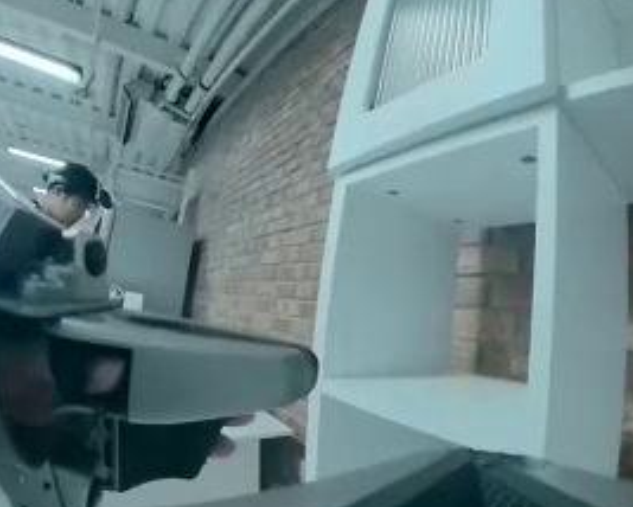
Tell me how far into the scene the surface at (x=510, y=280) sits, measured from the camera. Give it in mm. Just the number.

540

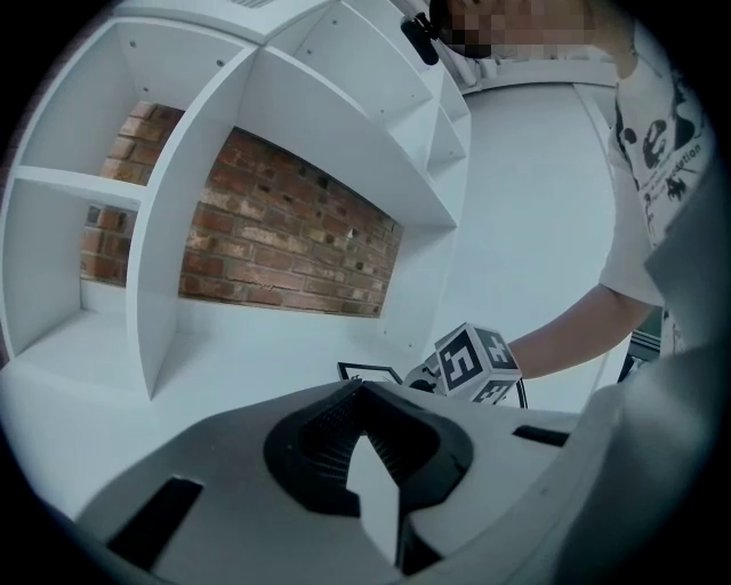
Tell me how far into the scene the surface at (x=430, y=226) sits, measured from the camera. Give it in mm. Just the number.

650

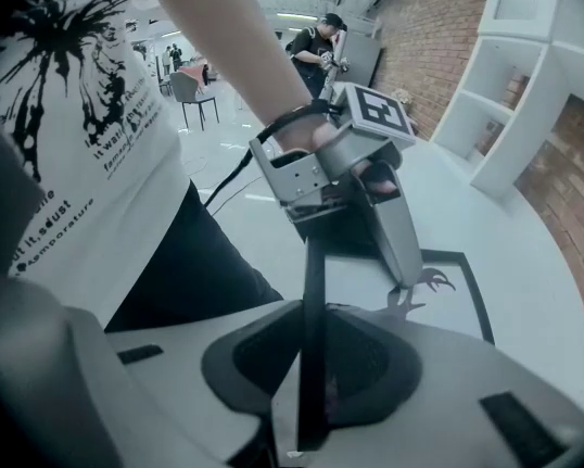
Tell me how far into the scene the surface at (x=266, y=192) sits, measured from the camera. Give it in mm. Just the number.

1305

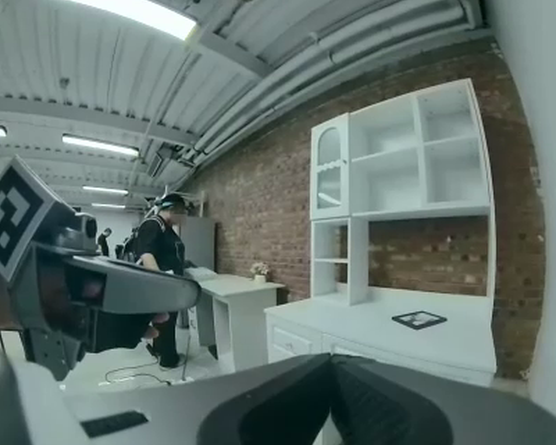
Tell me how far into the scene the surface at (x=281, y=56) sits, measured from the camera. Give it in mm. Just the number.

1901

